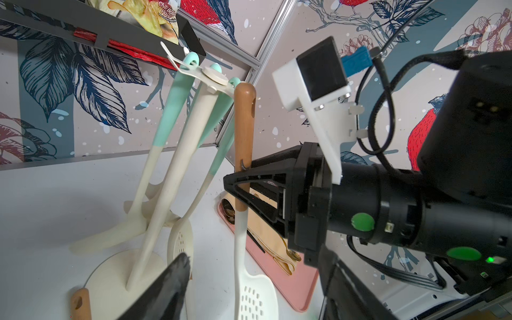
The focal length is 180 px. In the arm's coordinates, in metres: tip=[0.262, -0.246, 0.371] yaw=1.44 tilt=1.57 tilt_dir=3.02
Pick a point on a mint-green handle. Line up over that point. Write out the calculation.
Mint-green handle: at (184, 81)
Spot straight below the gripper: below the image
Offset right in the image ≈ -0.098 m
Offset up in the image ≈ 0.139 m
Image right, in the arm's axes = (cos(yaw), sin(yaw)) = (cos(1.44), sin(1.44)) = (0.130, 0.991)
Image up, in the arm's axes = (-sin(yaw), cos(yaw)) = (-0.991, 0.130)
Move = offset right × image right + offset up × image up = -0.098 × (0.130, 0.991) + 0.139 × (-0.991, 0.130) = (-0.150, -0.079) m
Goal = tip + move = (0.262, -0.246) + (-0.150, -0.079) = (0.112, -0.325) m
Length of the move = √((-0.150)² + (-0.079)²) = 0.170 m
Lined up before the move (within 0.02 m)? 0.170 ≥ 0.02, so no
